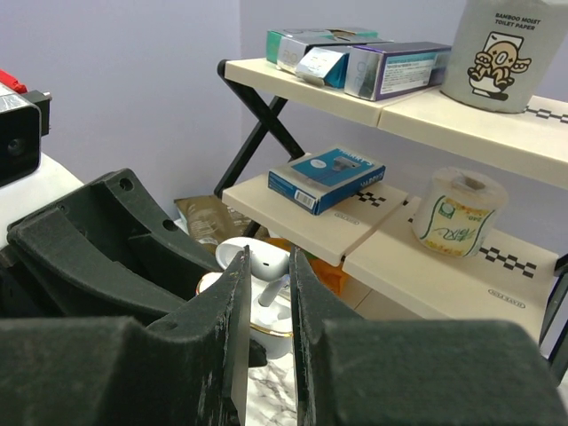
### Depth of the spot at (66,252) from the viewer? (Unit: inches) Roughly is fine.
Around 6 in

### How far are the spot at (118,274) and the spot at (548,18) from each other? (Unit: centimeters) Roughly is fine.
Around 44 cm

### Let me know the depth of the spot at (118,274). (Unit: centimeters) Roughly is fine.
Around 16 cm

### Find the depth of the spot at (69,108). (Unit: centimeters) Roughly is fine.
Around 63 cm

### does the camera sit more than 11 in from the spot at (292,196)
Yes

